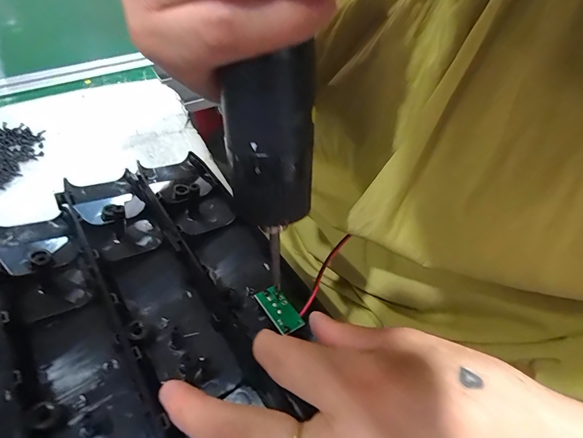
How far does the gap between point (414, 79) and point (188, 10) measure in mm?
102

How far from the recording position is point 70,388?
184 mm

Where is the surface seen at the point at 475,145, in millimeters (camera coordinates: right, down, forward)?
(71, -29, 133)

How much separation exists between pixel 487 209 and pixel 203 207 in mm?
195

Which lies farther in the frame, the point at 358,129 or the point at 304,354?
the point at 358,129

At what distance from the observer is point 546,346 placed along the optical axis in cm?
19.9

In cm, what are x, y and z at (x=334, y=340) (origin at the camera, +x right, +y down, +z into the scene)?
(2.0, 5.8, 16.5)

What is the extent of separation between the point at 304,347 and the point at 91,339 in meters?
0.14

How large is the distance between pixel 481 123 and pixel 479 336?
0.480 feet

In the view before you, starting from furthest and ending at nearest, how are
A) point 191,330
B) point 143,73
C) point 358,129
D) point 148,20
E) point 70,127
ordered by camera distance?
1. point 143,73
2. point 70,127
3. point 191,330
4. point 358,129
5. point 148,20

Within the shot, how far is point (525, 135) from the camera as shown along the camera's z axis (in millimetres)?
125

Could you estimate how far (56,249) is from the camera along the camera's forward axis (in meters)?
0.24

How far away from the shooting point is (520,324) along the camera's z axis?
20.5 cm

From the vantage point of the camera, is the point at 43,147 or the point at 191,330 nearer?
the point at 191,330

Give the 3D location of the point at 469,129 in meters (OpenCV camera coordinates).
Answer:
(0.069, -0.035, 0.134)

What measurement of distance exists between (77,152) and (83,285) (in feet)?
0.49

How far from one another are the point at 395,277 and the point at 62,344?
20.4 centimetres

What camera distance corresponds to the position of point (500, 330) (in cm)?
21.0

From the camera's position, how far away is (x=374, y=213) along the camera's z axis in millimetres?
169

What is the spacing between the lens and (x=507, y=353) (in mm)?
207

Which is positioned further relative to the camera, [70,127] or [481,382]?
[70,127]

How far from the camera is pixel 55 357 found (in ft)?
0.63

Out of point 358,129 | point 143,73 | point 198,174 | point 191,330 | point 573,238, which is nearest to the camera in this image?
point 573,238
